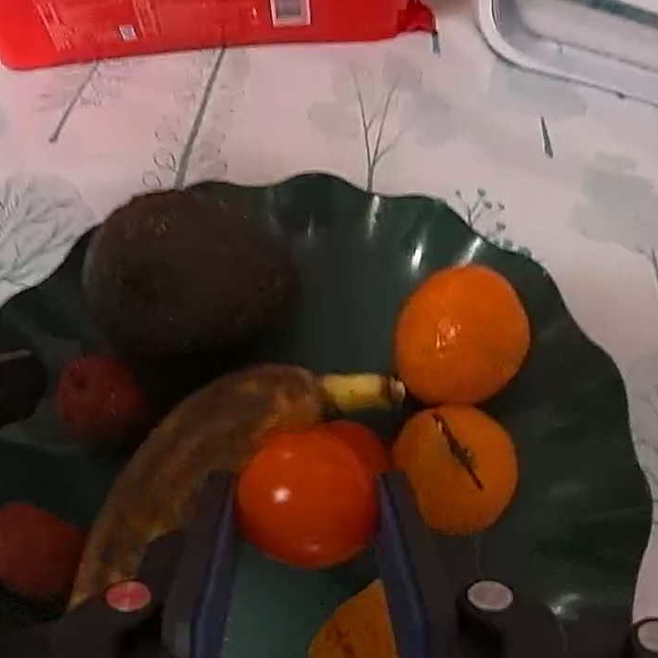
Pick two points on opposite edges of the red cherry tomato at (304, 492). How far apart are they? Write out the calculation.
Real size ≈ 2.8 cm
Opposite edges: (295, 433), (316, 568)
Size in pixels = √((316 - 295)² + (568 - 433)²) = 137 px
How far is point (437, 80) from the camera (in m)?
0.293
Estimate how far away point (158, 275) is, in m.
0.167
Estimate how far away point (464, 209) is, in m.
0.244
